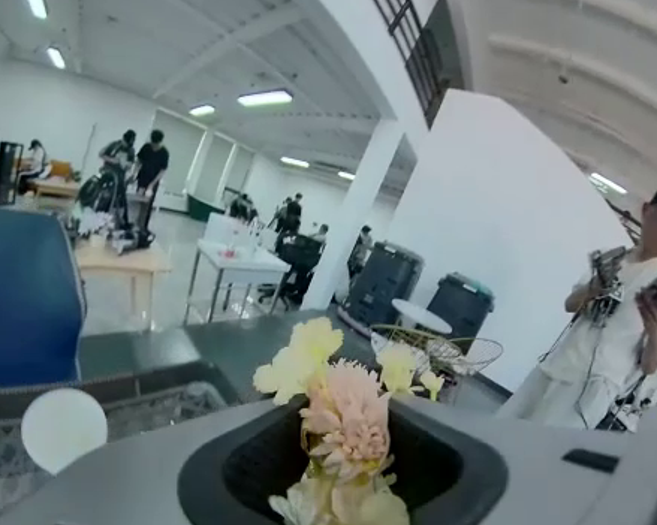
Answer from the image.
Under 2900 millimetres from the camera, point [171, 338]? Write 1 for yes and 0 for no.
1
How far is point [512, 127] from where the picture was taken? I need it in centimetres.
Approximately 236.9 centimetres.
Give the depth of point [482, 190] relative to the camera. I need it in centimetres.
Approximately 258.5 centimetres.
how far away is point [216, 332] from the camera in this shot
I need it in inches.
Approximately 60.7 inches.
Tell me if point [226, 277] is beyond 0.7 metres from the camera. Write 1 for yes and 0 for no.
1
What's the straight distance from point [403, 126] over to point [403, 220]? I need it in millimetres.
Approximately 1266 millimetres.
